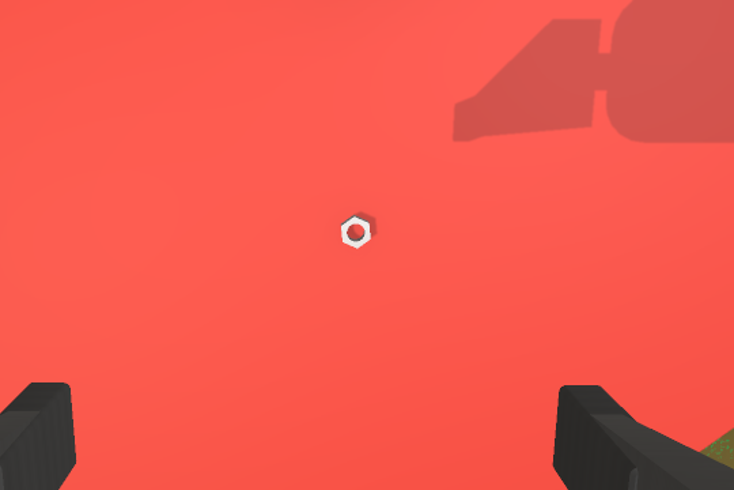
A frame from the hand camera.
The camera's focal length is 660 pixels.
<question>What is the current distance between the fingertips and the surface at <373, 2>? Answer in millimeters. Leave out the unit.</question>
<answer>228</answer>
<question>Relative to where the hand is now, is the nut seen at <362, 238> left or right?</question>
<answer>right</answer>
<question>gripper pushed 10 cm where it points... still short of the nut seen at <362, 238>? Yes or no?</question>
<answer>Yes</answer>
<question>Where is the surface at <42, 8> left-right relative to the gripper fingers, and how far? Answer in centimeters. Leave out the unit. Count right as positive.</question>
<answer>-12.1</answer>
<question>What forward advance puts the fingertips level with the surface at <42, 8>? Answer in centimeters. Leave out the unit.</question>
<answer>20.8</answer>
